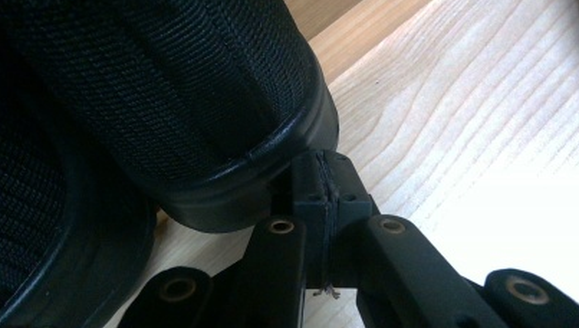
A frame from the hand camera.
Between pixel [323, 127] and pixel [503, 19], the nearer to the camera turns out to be pixel [323, 127].
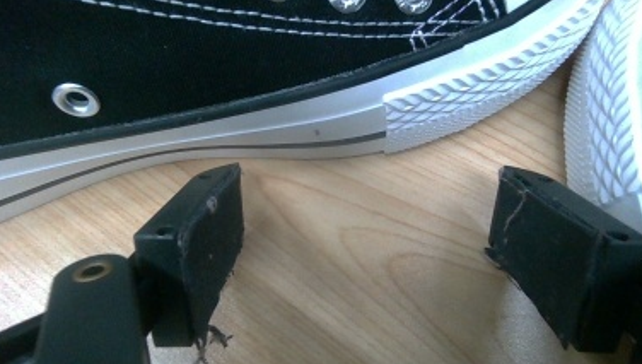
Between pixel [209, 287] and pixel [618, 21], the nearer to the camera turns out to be pixel [209, 287].
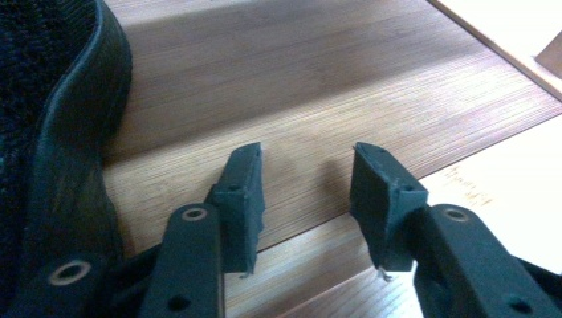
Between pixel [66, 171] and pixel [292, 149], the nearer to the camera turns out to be pixel [66, 171].
